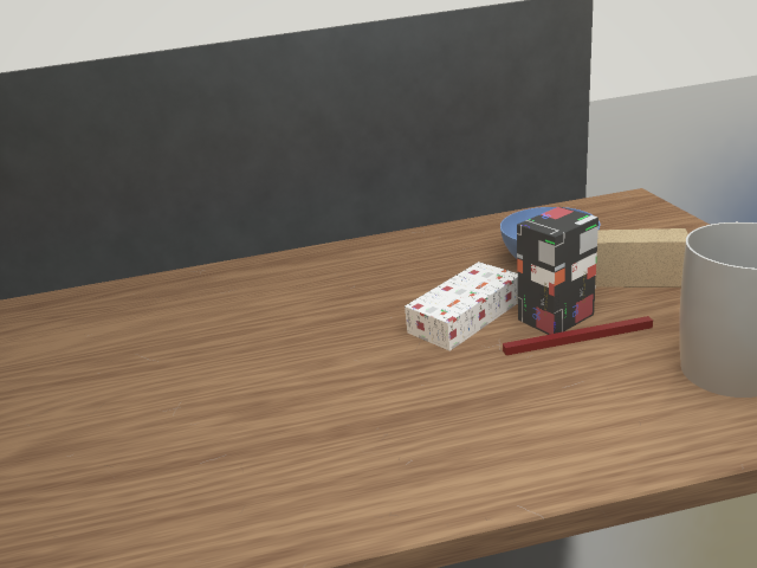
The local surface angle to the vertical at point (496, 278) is 90 deg.
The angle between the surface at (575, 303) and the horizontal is 90 deg.
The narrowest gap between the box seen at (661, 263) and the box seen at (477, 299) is 9.4 centimetres.
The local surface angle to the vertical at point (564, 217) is 90 deg.
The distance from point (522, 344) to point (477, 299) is 7.4 centimetres.
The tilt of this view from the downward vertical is 63 deg.
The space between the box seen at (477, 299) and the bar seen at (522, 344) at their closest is 4.5 centimetres.
